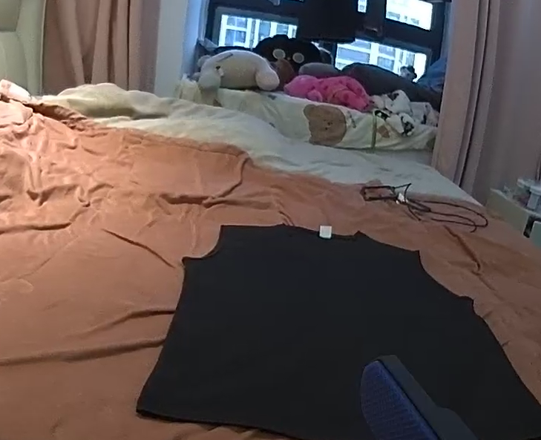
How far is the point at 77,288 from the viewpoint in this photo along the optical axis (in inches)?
22.99

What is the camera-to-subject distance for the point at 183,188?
1034 mm

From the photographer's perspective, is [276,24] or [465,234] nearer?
[465,234]

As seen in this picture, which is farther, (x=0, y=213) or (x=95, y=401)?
(x=0, y=213)

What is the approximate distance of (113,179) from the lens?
1.015 metres

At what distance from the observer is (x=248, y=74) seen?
197.0 centimetres

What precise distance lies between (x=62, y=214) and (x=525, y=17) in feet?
7.077

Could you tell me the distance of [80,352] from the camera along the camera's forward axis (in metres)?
0.452

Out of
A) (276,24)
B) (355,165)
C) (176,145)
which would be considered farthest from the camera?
(276,24)

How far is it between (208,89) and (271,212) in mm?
1083

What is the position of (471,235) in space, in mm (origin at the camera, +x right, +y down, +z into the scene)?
(516, 38, 1077)

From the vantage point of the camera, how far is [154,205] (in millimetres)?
934

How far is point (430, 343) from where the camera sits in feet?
2.017

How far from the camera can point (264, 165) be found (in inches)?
53.53

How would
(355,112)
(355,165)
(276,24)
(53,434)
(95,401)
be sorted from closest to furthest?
(53,434)
(95,401)
(355,165)
(355,112)
(276,24)

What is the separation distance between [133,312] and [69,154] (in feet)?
2.231

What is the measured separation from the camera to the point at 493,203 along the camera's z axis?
1.925 m

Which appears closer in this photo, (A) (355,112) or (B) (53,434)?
(B) (53,434)

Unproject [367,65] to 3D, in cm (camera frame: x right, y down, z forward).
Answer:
(51.8, -76.6, 218.6)

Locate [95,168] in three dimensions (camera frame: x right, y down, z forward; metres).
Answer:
(-0.432, -0.131, 1.067)

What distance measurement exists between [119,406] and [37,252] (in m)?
0.377

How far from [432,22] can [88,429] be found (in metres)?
3.072

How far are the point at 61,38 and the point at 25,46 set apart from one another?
166 millimetres
